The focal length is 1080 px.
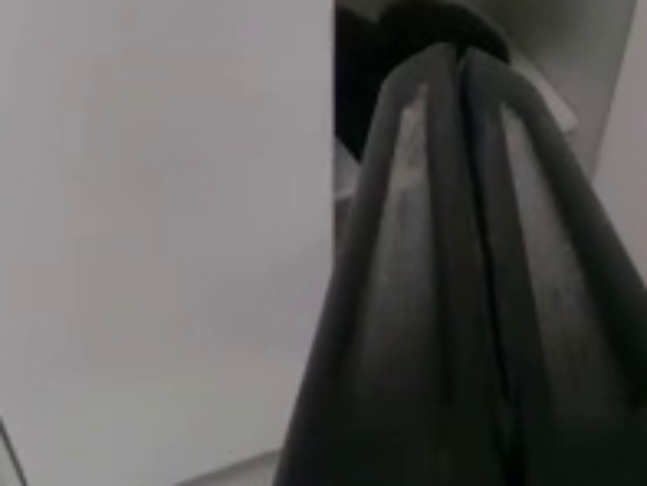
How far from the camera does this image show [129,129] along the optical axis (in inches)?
27.28

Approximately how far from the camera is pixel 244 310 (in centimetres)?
91.7

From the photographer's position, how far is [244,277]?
0.880 metres

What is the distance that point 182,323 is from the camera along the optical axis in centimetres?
88.5

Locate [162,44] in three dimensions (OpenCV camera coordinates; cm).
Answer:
(-9.7, -12.2, 64.9)

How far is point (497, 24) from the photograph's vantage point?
105.9cm

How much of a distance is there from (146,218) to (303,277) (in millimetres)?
173

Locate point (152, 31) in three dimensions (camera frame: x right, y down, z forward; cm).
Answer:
(-10.1, -12.8, 63.6)

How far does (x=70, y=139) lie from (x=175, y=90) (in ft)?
0.239

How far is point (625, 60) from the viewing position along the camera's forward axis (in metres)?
0.882

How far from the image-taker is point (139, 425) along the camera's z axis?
0.972 m

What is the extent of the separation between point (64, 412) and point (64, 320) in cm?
11.9

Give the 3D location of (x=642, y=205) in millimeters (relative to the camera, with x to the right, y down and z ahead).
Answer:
(289, -35, 952)

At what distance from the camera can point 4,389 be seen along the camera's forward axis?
85.5cm

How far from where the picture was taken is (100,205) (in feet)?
2.439
